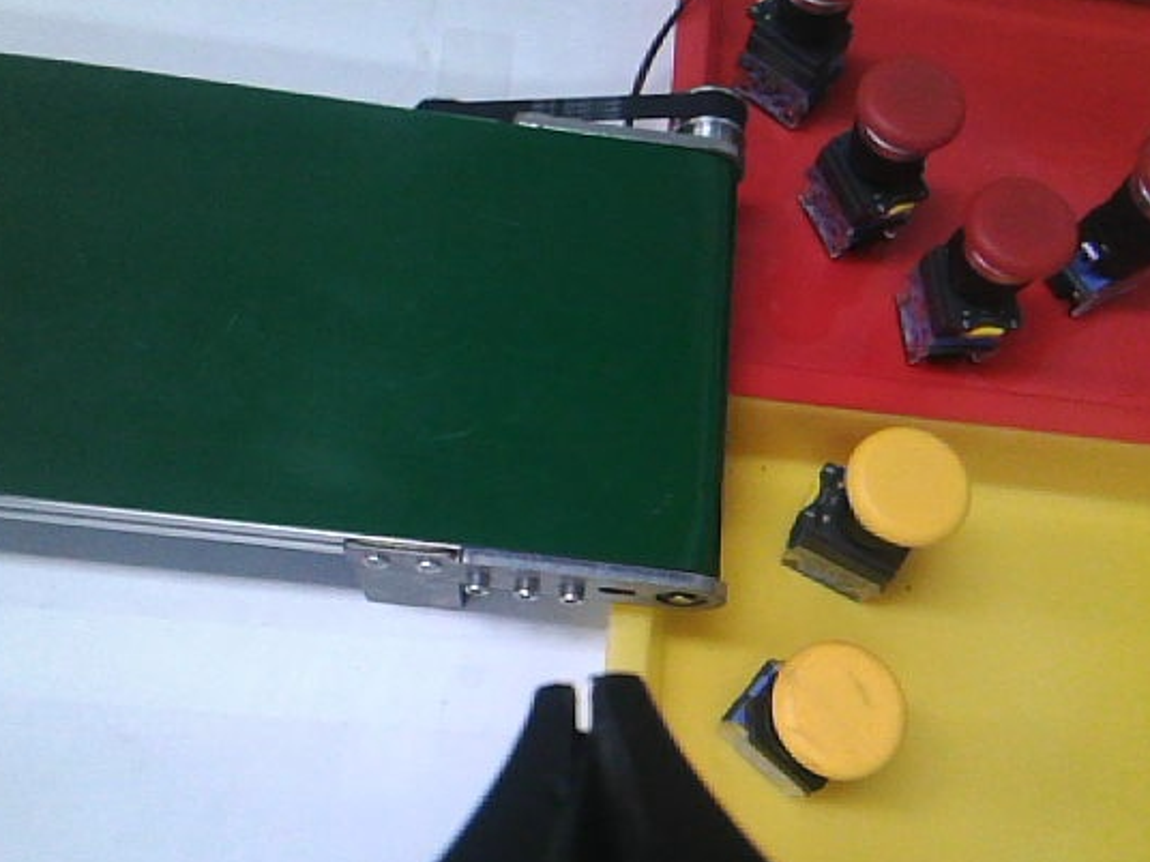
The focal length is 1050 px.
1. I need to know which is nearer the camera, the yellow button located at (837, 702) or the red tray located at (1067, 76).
The yellow button
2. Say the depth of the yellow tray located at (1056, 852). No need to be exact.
14 inches
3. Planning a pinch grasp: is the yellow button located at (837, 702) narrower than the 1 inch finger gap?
Nope
